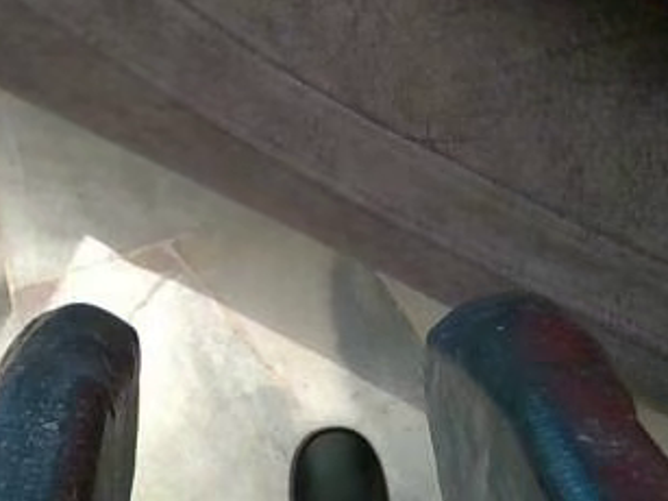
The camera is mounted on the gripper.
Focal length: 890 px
Please identify which of the spot at pixel (x=658, y=310) and the spot at pixel (x=240, y=462) is nearest the camera.
=> the spot at pixel (x=658, y=310)
Looking at this photo, is the spot at pixel (x=486, y=120) or the spot at pixel (x=129, y=467) farther from where the picture was taken?
=> the spot at pixel (x=486, y=120)
Where along the depth axis is the spot at pixel (x=477, y=364), counting from the camera?
=> ~89 millimetres
